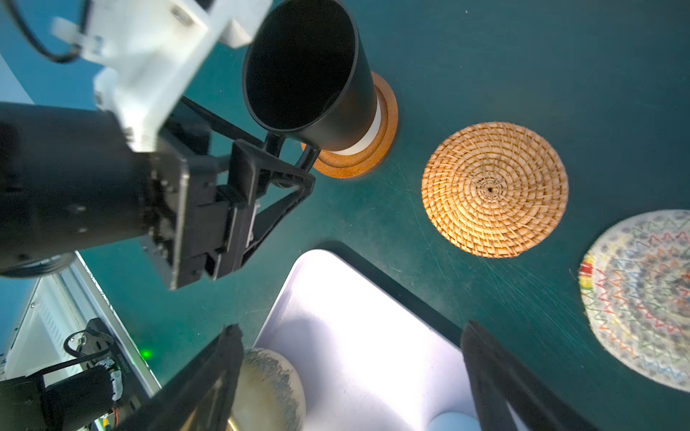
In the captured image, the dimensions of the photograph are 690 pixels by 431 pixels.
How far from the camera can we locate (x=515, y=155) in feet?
0.66

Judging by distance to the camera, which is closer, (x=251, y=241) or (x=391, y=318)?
(x=251, y=241)

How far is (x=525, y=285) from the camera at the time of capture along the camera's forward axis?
0.19 meters

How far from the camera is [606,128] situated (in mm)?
183

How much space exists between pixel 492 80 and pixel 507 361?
218 mm

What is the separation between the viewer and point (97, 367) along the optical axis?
33.6cm

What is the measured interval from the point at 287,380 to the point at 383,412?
0.301 feet

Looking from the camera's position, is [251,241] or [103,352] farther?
[103,352]

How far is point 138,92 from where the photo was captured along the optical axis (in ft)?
0.28

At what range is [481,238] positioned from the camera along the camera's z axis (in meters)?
0.20

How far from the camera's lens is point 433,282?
0.711 ft

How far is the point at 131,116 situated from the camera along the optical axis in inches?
3.35

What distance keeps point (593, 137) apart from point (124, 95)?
0.29m

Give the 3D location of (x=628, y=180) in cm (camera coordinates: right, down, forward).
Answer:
(20.5, -1.2, 17.6)

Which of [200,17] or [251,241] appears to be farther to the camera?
[251,241]

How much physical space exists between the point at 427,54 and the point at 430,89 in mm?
34

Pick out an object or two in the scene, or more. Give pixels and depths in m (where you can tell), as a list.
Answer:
- tray [335, 297]: 0.246 m
- black mug [309, 75]
- wooden coaster [377, 149]: 0.237 m
- rattan coaster [492, 190]: 0.204 m

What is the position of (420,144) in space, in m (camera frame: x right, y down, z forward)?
(0.070, -0.048, 0.232)
